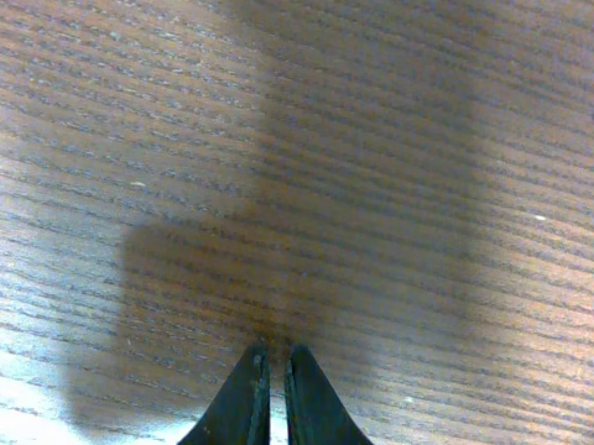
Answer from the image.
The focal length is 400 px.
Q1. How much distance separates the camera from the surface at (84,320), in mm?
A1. The camera is 89 mm from the surface at (84,320).

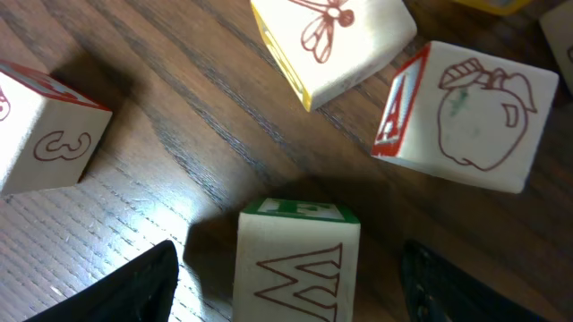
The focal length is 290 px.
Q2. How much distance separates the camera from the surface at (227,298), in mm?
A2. The camera is 101 mm from the surface at (227,298).

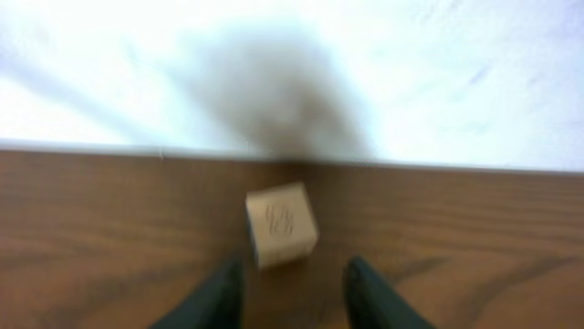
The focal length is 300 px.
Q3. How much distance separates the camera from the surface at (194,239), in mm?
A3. The camera is 170 mm from the surface at (194,239).

